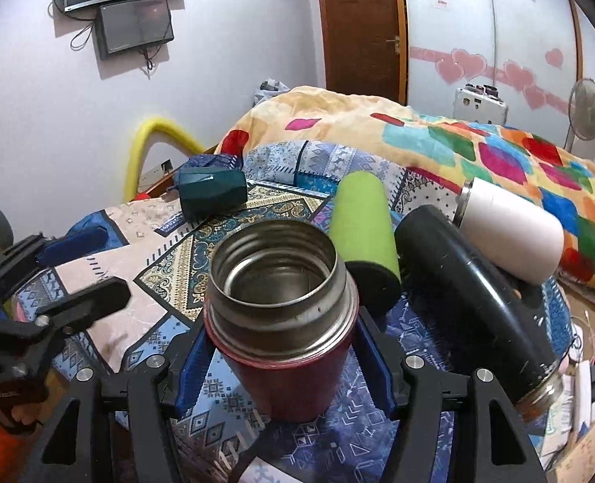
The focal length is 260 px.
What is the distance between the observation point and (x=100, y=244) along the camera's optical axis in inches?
5.55

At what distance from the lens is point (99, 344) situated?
18.7cm

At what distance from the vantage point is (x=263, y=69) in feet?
5.426

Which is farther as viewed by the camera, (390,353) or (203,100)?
(203,100)

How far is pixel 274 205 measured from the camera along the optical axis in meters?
0.348

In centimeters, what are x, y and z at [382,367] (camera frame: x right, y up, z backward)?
(2.8, -4.1, -7.3)

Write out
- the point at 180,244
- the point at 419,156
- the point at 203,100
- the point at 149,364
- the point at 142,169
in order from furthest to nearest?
the point at 203,100 > the point at 142,169 > the point at 419,156 > the point at 180,244 > the point at 149,364

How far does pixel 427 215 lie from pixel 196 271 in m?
0.235

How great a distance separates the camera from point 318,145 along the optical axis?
1.726ft

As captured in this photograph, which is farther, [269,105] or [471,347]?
[269,105]

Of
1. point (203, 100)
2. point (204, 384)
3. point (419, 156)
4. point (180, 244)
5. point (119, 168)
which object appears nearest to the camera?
point (204, 384)

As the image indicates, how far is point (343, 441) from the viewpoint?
12.6cm

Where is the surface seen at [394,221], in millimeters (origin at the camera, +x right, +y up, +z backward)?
(120, 25, -301)

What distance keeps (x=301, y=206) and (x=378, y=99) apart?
0.810 metres

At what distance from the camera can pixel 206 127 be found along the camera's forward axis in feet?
4.600

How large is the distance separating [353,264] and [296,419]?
4.21 inches

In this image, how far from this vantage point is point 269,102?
0.756 metres

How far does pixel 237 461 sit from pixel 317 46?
3031mm

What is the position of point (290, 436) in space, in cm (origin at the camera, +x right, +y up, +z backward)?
(-0.2, -12.6, -13.1)

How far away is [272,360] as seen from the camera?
0.077m

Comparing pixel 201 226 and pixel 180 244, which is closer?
pixel 180 244

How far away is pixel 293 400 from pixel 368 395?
7.9cm

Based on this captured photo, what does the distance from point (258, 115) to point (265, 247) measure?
0.734 metres
